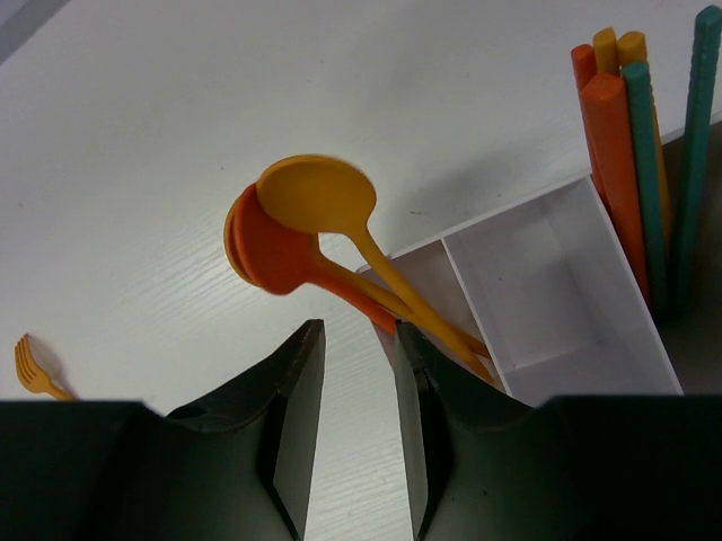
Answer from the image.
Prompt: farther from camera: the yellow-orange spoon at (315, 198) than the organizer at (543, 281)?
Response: no

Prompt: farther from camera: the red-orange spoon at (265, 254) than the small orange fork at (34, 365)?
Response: no

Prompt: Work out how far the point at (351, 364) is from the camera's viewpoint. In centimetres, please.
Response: I'd say 28.2 centimetres.

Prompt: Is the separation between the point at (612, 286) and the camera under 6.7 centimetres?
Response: no

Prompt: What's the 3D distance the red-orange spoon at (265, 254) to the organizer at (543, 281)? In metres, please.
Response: I get 0.158 metres.

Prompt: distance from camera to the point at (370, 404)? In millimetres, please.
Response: Its depth is about 282 millimetres.

